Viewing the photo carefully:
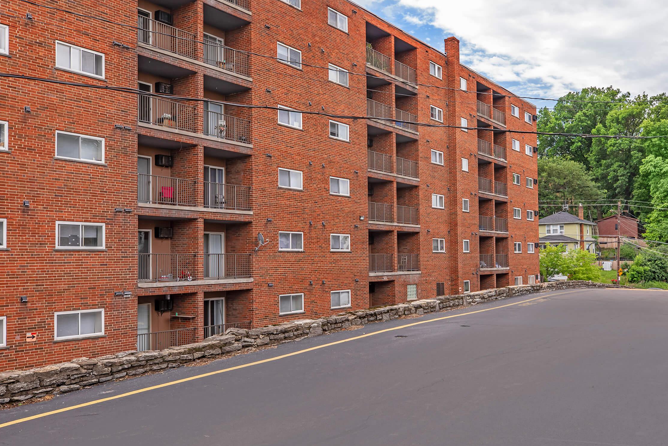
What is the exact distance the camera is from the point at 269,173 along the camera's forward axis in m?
22.0

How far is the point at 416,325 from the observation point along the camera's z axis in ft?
72.6

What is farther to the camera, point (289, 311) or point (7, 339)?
point (289, 311)

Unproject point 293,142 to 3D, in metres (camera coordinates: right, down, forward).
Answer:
(-1.69, -3.40, 23.17)

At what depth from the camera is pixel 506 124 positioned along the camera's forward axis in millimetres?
43245

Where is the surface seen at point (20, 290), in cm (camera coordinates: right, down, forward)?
(-807, 175, 1407)

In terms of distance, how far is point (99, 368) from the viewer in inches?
523

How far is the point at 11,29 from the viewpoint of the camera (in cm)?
1421

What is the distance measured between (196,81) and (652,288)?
51.1 meters

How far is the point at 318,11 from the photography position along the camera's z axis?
25069 millimetres

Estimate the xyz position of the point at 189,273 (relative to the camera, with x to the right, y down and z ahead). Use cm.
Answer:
(-504, 176, 1919)

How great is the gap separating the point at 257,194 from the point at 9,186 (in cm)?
920

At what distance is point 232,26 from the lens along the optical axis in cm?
2180

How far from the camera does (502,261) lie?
4278cm

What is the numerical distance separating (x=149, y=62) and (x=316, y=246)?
1021 centimetres

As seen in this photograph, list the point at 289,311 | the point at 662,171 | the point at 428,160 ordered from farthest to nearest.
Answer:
1. the point at 662,171
2. the point at 428,160
3. the point at 289,311

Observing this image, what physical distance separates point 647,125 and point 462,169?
48.2 m

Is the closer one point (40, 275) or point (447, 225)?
point (40, 275)

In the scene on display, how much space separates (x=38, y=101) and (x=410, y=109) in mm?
21894

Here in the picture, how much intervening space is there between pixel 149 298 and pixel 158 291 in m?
2.03

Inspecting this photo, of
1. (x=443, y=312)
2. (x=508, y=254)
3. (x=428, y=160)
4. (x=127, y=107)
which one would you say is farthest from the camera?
(x=508, y=254)

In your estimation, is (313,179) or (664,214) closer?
(313,179)

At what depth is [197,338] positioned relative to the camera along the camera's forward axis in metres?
18.9
